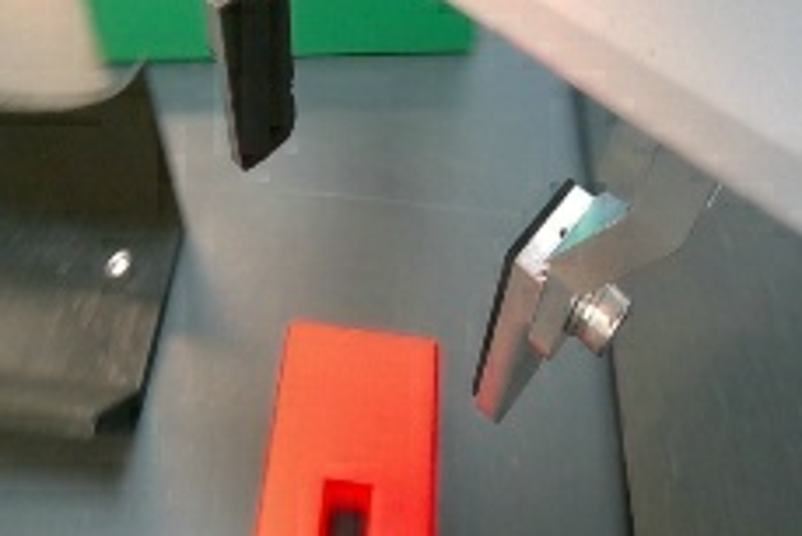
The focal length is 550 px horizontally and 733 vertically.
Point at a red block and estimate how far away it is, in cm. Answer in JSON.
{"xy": [355, 422], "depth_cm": 20.9}
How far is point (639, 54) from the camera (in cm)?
6.1
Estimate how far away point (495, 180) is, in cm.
29.4
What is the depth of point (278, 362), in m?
0.247
